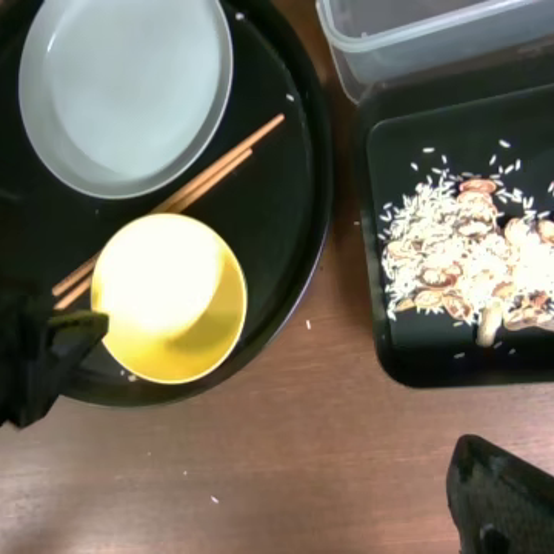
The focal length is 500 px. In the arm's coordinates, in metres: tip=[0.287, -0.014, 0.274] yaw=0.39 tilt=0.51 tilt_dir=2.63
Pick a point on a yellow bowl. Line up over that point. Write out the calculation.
Yellow bowl: at (170, 285)
Spot straight below the gripper: (337, 312)
Gap right in the image ≈ -0.129 m
Gap up in the image ≈ 0.016 m
Image right, in the arm's axes = (cos(yaw), sin(yaw)) = (cos(0.39), sin(0.39)) = (0.925, 0.380)
Image up, in the arm's axes = (-sin(yaw), cos(yaw)) = (-0.380, 0.925)
Move = gap right × image right + gap up × image up = -0.129 × (0.925, 0.380) + 0.016 × (-0.380, 0.925) = (-0.125, -0.034) m
Goal = tip + move = (0.287, -0.014) + (-0.125, -0.034) = (0.162, -0.048) m
Distance to move = √((-0.125)² + (-0.034)²) = 0.130 m
Lined up to begin with (within 0.02 m)? 0.130 ≥ 0.02, so no
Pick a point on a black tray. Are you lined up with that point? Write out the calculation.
Black tray: at (522, 102)
Spot straight below the gripper: (337, 312)
Gap right in the image ≈ 0.113 m
Gap up in the image ≈ 0.138 m
Image right, in the arm's axes = (cos(yaw), sin(yaw)) = (cos(0.39), sin(0.39)) = (0.925, 0.380)
Image up, in the arm's axes = (-sin(yaw), cos(yaw)) = (-0.380, 0.925)
Move = gap right × image right + gap up × image up = 0.113 × (0.925, 0.380) + 0.138 × (-0.380, 0.925) = (0.052, 0.171) m
Goal = tip + move = (0.287, -0.014) + (0.052, 0.171) = (0.339, 0.157) m
Distance to move = √(0.052² + 0.171²) = 0.179 m
Lined up (within 0.02 m)? 0.179 ≥ 0.02, so no
